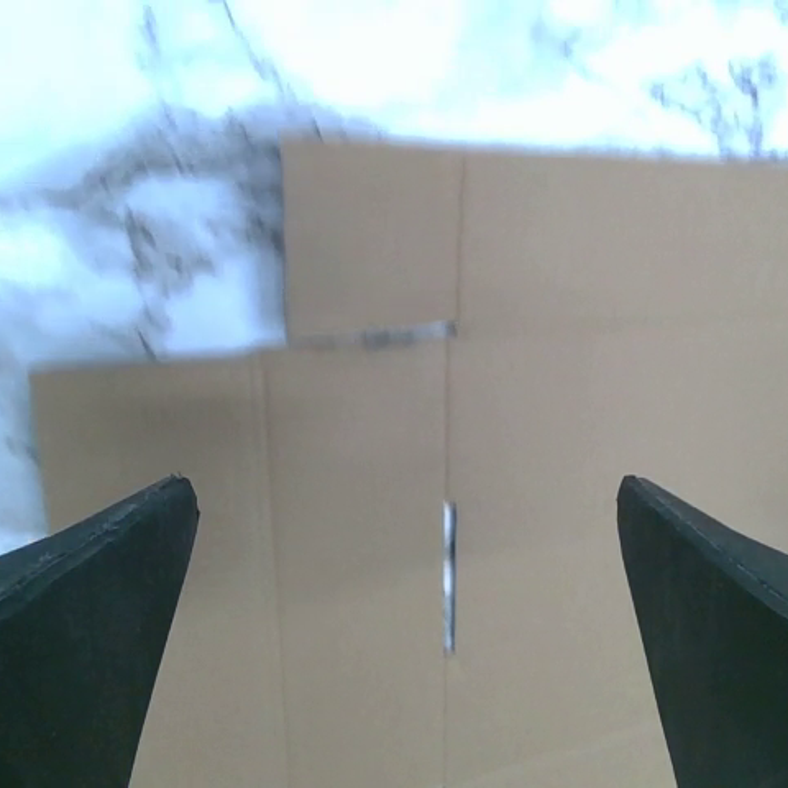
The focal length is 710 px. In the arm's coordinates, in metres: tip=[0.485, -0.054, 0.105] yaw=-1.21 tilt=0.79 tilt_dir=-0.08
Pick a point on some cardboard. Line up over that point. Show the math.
Cardboard: at (710, 345)
Going straight down, the gripper lands at: (305, 419)
Gap right in the picture ≈ 0.165 m
Gap up in the picture ≈ 0.018 m
Picture right, in the arm's axes = (cos(yaw), sin(yaw)) = (cos(-1.21), sin(-1.21)) = (0.353, -0.936)
Picture up, in the arm's axes = (-sin(yaw), cos(yaw)) = (0.936, 0.353)
Move = gap right * picture right + gap up * picture up = 0.165 * (0.353, -0.936) + 0.018 * (0.936, 0.353) = (0.075, -0.148) m
New position = tip + move = (0.485, -0.054) + (0.075, -0.148) = (0.560, -0.202) m
Distance to move = sqrt(0.075^2 + (-0.148)^2) = 0.166 m
Lined up already (within 0.02 m)? 0.166 >= 0.02, so no
